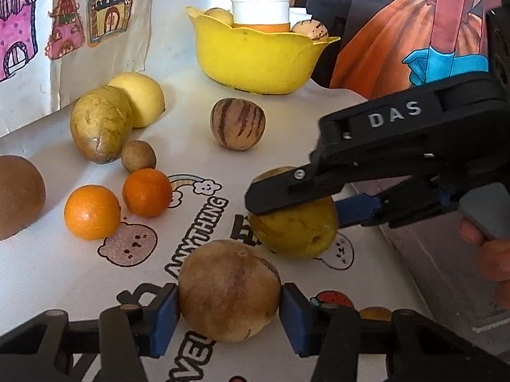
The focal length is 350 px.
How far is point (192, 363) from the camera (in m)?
0.146
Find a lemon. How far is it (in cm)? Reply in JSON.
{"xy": [141, 99], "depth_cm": 29.6}
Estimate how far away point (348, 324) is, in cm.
8.7
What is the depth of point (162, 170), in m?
0.273
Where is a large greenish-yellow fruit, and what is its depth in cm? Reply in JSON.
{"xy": [100, 123], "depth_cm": 24.3}
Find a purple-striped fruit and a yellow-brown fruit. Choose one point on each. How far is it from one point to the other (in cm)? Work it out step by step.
Purple-striped fruit: pixel (237, 124), depth ≈ 29.3 cm
Yellow-brown fruit: pixel (296, 227), depth ≈ 18.2 cm
Difference across the image ≈ 8.8 cm
Depth difference = 29.3 - 18.2 = 11.1 cm
Total distance = √(difference across the image² + depth difference²) = √(8.8² + 11.1²) = 14.2 cm
